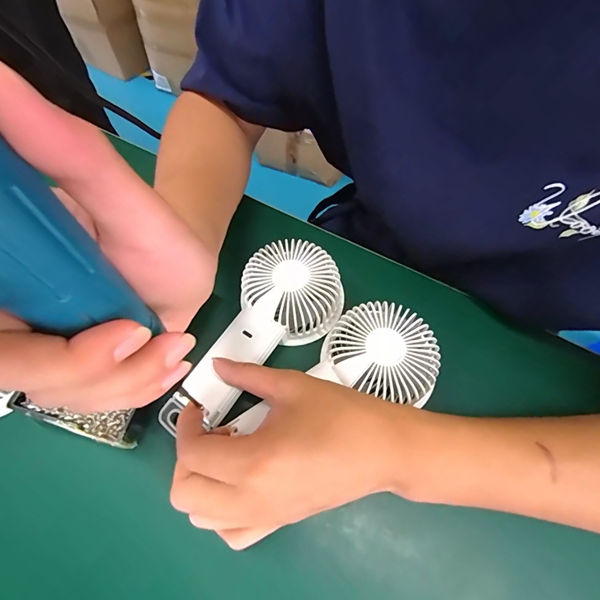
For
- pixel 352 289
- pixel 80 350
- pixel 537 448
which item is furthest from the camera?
pixel 352 289

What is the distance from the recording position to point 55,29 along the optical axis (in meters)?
0.481

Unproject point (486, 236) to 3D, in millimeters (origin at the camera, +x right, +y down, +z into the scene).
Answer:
(137, -46, 250)

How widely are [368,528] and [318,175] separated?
1.345m

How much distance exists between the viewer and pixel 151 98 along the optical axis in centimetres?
177.0

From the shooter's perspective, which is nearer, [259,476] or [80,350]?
[80,350]

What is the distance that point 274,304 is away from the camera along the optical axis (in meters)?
0.266

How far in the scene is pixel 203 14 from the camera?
0.266m

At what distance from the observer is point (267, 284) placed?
271 mm

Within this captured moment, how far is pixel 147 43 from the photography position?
4.690 ft

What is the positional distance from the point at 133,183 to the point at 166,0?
5.731ft

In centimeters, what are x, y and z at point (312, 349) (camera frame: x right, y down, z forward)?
(1.1, 4.2, 28.8)

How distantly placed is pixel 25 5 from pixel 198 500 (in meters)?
0.615

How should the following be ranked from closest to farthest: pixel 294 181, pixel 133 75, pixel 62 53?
pixel 62 53 < pixel 294 181 < pixel 133 75

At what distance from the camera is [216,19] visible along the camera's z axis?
264 millimetres

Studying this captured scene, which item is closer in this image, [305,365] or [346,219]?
[305,365]

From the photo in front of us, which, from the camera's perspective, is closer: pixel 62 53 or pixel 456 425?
pixel 456 425

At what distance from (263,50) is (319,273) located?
0.177 m

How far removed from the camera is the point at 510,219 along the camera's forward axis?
0.232 meters

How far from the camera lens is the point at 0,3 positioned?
403 millimetres

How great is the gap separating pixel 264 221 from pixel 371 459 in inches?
9.84

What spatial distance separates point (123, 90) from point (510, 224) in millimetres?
1975

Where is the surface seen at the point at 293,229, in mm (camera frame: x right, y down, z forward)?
(-7, -74, 354)
